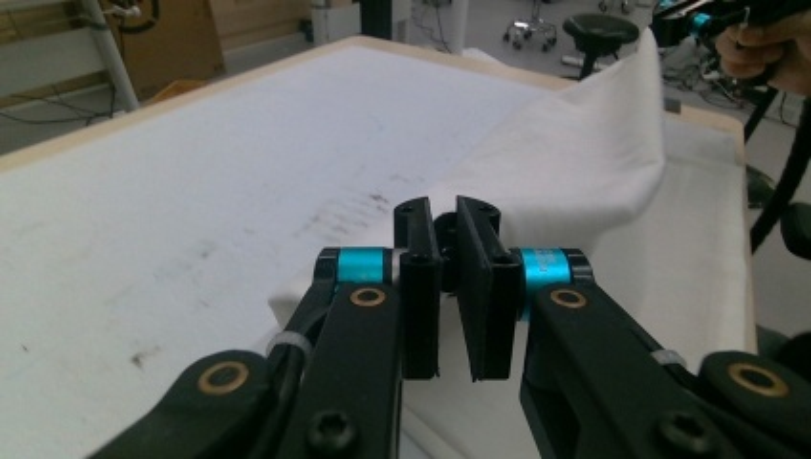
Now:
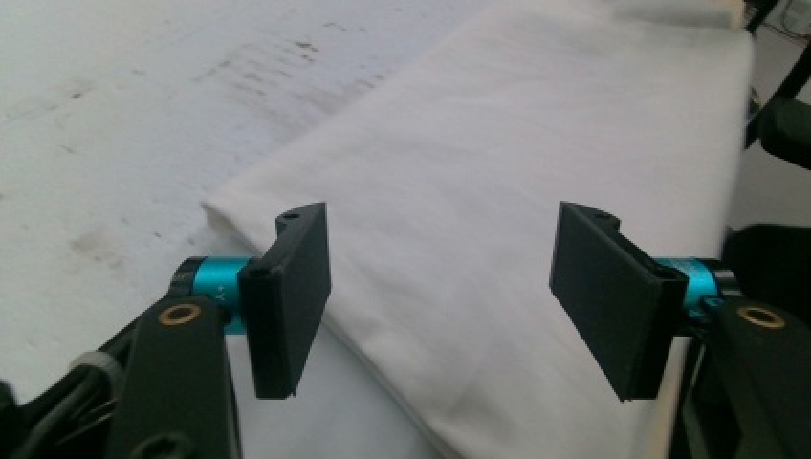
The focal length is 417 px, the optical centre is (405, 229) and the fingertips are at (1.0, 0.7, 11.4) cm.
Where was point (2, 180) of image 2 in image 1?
[158, 335]
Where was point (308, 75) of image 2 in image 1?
[383, 224]
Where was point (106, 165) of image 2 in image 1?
[235, 317]
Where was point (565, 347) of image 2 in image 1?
out of view
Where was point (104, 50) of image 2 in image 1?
[220, 213]
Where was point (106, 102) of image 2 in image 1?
[227, 259]
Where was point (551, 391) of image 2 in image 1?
out of view
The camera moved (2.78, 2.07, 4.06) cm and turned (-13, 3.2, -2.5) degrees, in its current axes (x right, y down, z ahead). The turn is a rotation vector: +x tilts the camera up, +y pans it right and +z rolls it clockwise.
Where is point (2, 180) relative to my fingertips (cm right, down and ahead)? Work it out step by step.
Match in image 1: (158, 335)
Lens distortion: small
Corrected for the turn = (158, 335) rotated by (13, -3.2, 2.5) degrees = (131, 229)
Parallax in x = 131 - 2 = 129 px
Pixels from centre = 131 - 405 = -274 px
Depth = (focal length * move right - pixels from centre * move ahead) / parallax = (417 * 2.78 - (-274) * 4.06) / 129 = (1159.26 - (-1112.44)) / 129 = 2271.7 / 129 = 17.6 cm
Right of the camera ≈ -17.2 cm
Down from the camera ≈ -2.1 cm
From the fingertips = (right, down, depth) - fingertips = (-17.2, -2.1, 17.6) - (1.0, 0.7, 11.4) = (-18.2, -2.8, 6.2) cm
Between the fingers? no
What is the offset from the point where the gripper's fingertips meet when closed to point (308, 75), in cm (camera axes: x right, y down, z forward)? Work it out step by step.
Match in image 1: (383, 224)
Lens distortion: small
Corrected for the turn = (383, 224) rotated by (13, -3.2, 2.5) degrees = (361, 126)
Parallax in x = 361 - 308 = 53 px
Pixels from centre = 361 - 405 = -44 px
Depth = (focal length * move right - pixels from centre * move ahead) / parallax = (417 * 2.78 - (-44) * 4.06) / 53 = (1159.26 - (-178.64)) / 53 = 1337.9 / 53 = 25.2 cm
Right of the camera = (x - centre x) * depth / focal length = (308 - 405) * 25.2 / 417 = -5.9 cm
Down from the camera = (y - centre y) * depth / focal length = (75 - 229) * 25.2 / 417 = -9.3 cm
From the fingertips = (right, down, depth) - fingertips = (-5.9, -9.3, 25.2) - (1.0, 0.7, 11.4) = (-6.9, -10.0, 13.8) cm
Between the fingers? no
